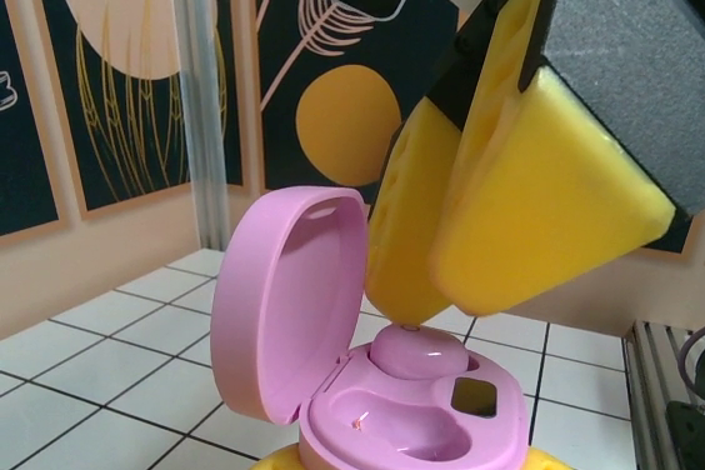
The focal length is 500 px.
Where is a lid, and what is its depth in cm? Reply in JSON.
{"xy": [290, 284], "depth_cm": 9.5}
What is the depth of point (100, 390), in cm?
50.1
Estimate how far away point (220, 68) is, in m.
0.787
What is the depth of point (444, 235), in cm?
8.9
